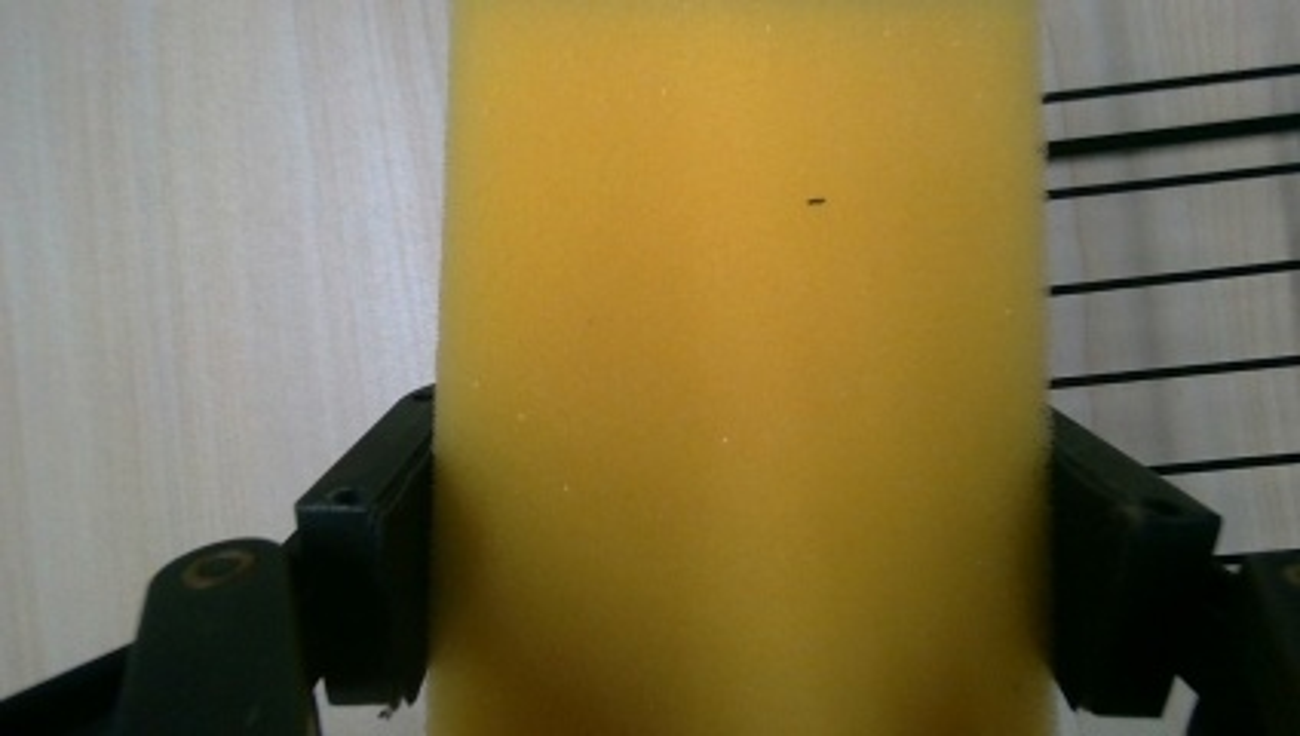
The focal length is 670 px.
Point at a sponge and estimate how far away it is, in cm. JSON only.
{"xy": [734, 369], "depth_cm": 6.2}
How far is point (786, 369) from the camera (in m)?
0.062
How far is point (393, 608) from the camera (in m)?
0.064
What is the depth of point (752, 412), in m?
0.062
